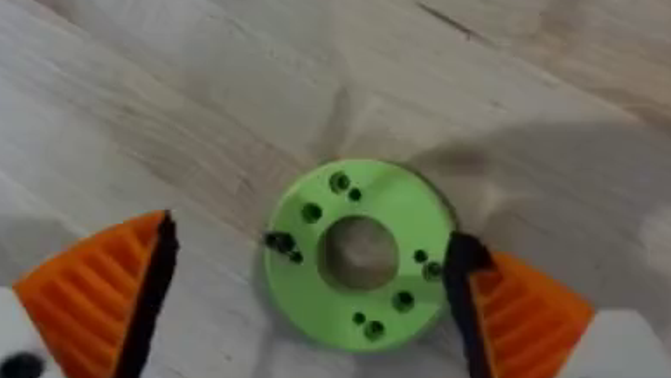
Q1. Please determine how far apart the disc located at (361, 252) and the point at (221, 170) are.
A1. approx. 3.2 inches

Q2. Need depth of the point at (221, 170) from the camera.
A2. approx. 12.5 inches

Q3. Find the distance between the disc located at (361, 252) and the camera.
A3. approx. 11.9 inches

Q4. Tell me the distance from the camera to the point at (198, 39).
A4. approx. 12.5 inches

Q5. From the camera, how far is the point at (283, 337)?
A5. approx. 12.3 inches

